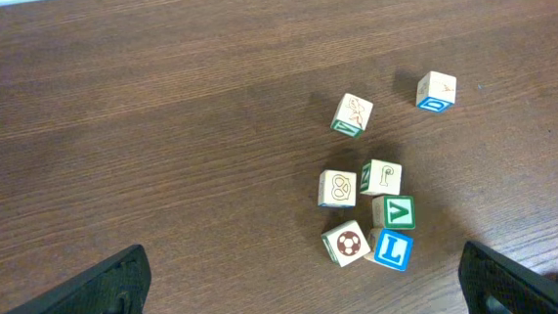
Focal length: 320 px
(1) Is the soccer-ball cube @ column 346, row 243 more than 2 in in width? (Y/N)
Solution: N
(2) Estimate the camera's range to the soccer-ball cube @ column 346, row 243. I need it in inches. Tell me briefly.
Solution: Roughly 11.0 in from the viewpoint.
